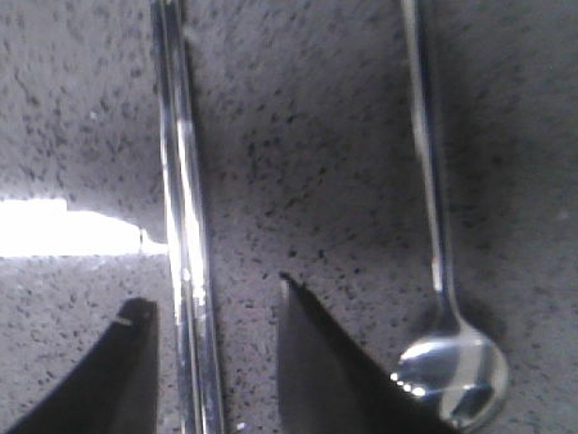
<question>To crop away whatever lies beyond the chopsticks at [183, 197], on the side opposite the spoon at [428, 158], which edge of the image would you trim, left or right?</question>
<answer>left</answer>
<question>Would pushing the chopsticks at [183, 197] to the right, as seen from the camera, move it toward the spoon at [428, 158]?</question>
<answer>yes</answer>
